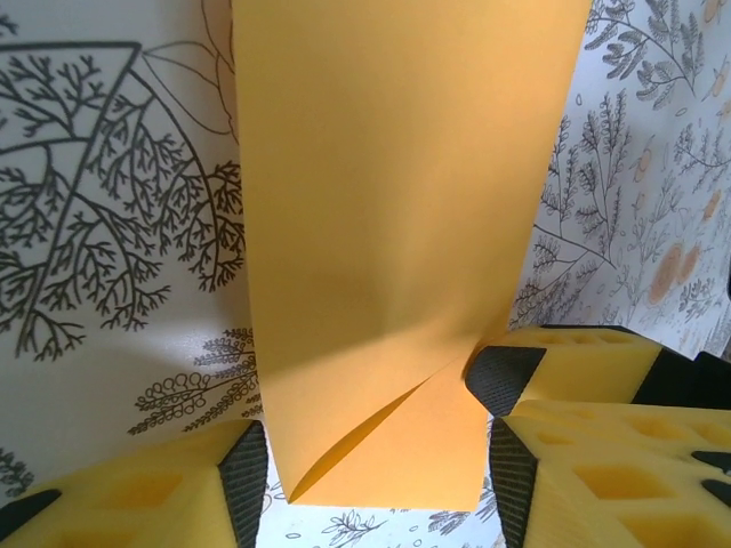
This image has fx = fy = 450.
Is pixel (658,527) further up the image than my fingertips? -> no
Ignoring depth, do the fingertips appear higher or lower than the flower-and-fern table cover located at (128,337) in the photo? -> lower
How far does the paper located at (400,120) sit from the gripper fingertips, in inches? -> around 2.5 inches
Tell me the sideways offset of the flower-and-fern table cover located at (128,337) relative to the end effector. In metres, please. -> 0.042 metres left
